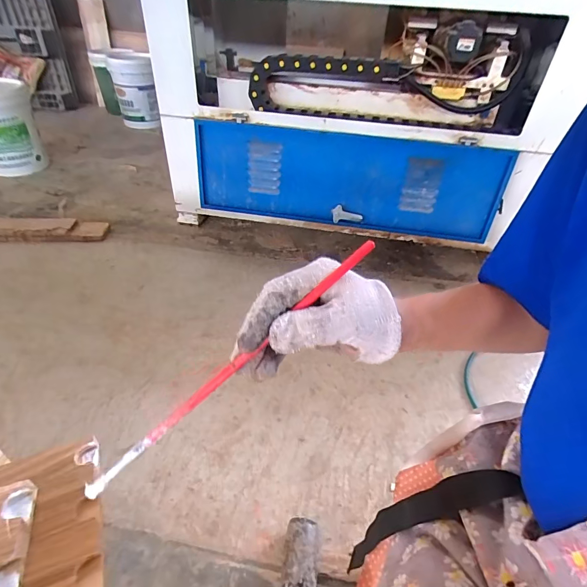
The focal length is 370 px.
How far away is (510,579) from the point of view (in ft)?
0.777

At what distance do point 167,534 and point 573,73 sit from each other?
140.4 centimetres

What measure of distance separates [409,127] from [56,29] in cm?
219.5

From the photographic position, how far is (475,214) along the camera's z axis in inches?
47.52

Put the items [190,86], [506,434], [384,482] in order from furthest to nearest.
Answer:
[190,86] > [384,482] > [506,434]

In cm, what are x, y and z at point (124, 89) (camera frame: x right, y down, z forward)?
(-98.2, -118.8, 214.3)

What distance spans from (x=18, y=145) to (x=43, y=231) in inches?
24.02

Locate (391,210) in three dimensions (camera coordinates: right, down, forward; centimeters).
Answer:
(32.8, -27.8, 123.0)

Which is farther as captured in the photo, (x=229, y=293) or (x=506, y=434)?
(x=229, y=293)

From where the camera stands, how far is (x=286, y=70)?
1.116 metres

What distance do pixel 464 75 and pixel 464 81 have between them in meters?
0.015

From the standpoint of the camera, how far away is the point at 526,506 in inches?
10.33

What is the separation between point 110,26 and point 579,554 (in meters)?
2.991

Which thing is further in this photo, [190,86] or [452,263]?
[452,263]

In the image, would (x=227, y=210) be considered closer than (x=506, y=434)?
No

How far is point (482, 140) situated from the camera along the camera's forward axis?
1.097m

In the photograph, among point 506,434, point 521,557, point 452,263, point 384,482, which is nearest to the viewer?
point 521,557

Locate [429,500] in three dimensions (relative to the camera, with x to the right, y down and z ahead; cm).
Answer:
(12.2, 18.6, 32.8)

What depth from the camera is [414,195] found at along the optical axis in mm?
1204

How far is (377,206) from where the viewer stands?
1231 millimetres

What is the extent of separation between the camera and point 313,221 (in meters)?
1.297

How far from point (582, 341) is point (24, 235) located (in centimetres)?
152.2

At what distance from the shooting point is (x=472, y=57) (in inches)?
41.62
